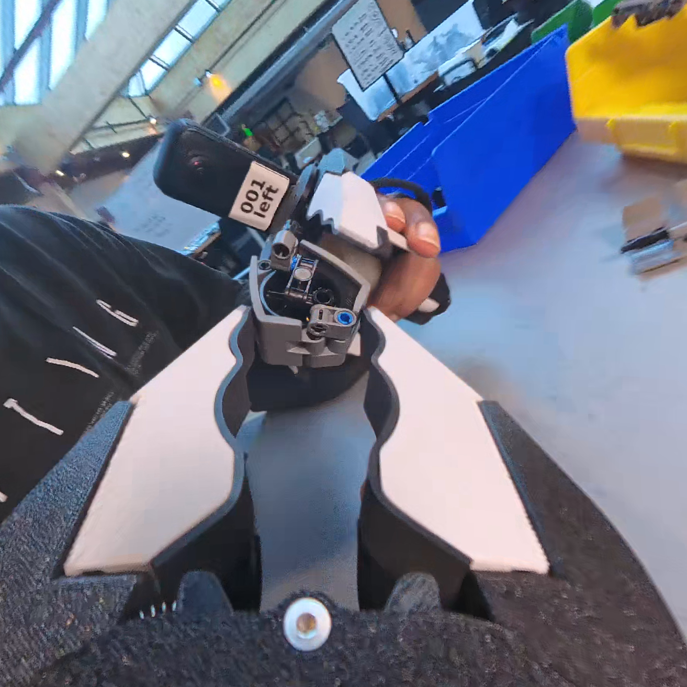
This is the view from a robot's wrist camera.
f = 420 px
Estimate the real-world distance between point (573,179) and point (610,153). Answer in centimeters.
Around 3.8cm, point to point.
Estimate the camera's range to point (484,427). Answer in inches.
3.5in.
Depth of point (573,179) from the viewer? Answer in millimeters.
It's 424mm away.
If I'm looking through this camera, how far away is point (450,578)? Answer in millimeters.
Somewhere near 65mm.
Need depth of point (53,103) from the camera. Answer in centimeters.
Close to 476.0cm.
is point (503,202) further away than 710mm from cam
nope
